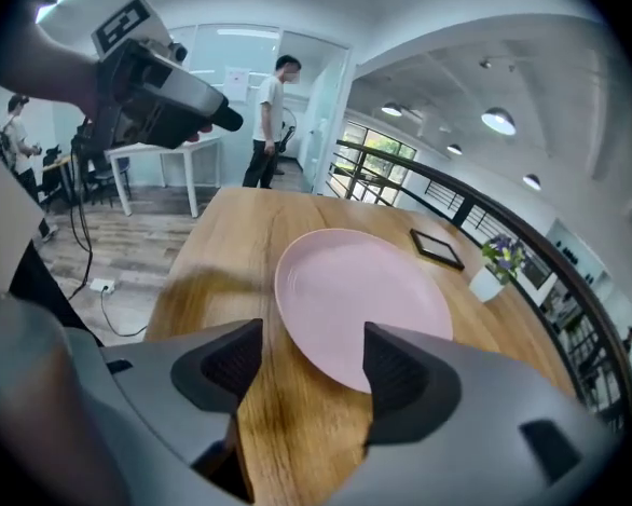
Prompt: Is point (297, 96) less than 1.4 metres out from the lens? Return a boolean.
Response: False

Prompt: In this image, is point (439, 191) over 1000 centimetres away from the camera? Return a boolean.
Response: False

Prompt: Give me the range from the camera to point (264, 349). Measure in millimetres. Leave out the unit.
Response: 147

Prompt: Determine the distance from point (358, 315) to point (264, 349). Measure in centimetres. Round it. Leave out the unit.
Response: 12

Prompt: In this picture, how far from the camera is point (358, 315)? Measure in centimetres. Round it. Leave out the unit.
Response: 19

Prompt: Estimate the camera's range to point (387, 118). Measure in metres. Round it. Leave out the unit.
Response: 3.56

